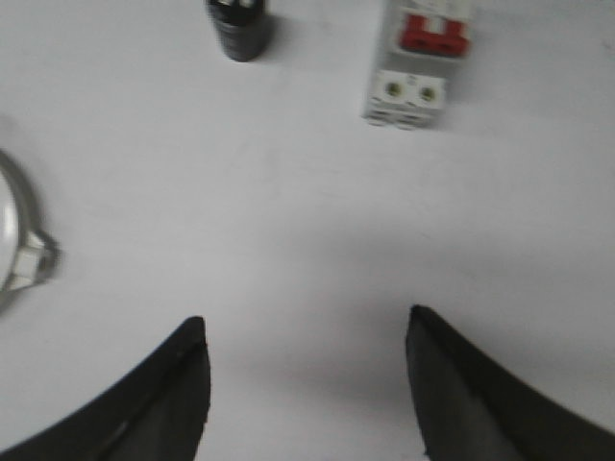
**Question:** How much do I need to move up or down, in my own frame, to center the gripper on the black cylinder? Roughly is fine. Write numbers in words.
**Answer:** up eight centimetres

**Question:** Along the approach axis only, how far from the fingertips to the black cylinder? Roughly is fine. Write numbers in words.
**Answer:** sixteen centimetres

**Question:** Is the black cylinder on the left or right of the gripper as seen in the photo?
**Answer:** left

